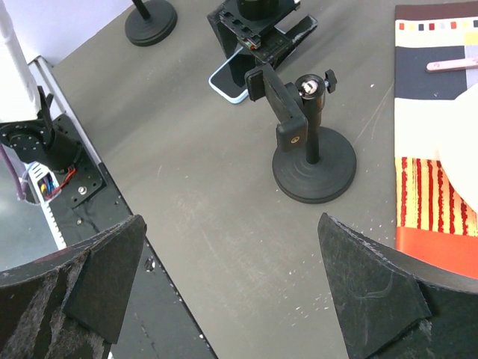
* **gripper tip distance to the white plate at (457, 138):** 0.33 m
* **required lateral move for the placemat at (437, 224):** Right
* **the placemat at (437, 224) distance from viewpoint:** 0.34 m
